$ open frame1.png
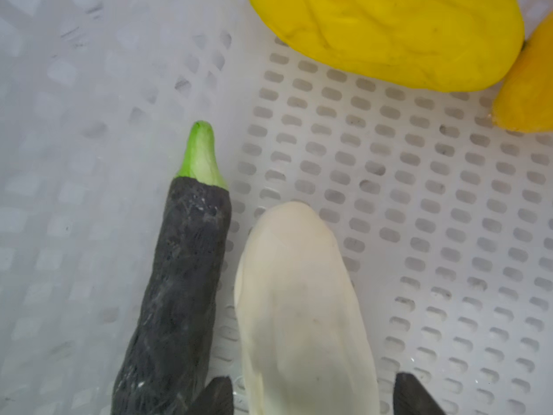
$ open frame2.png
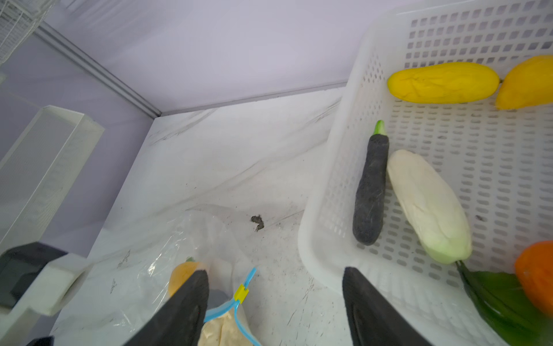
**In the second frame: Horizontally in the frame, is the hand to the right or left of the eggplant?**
left

